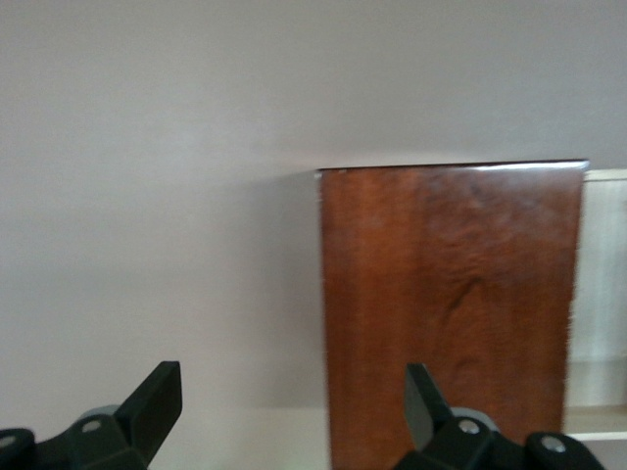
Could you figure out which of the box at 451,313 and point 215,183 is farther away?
Looks like point 215,183.

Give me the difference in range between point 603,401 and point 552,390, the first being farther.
Close to 10.6 centimetres.

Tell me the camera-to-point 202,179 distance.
Roughly 59.6 centimetres.

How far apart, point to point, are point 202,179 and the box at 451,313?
approx 41.5 centimetres

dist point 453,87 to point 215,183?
About 38.6 centimetres, straight-line.

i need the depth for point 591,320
48.8 centimetres from the camera.

